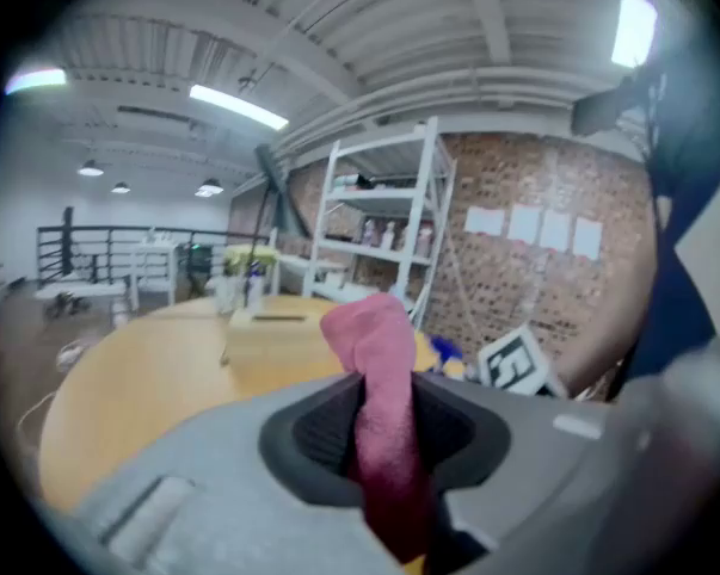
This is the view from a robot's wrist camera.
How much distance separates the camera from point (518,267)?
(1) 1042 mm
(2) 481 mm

(1)

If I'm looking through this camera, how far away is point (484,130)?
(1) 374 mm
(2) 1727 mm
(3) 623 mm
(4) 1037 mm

(4)

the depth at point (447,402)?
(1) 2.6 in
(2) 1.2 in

(1)

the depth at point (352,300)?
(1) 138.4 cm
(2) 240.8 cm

(1)

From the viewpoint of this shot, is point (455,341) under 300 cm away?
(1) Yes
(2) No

(1)

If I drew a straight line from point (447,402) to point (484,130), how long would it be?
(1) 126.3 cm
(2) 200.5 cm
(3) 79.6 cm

(2)

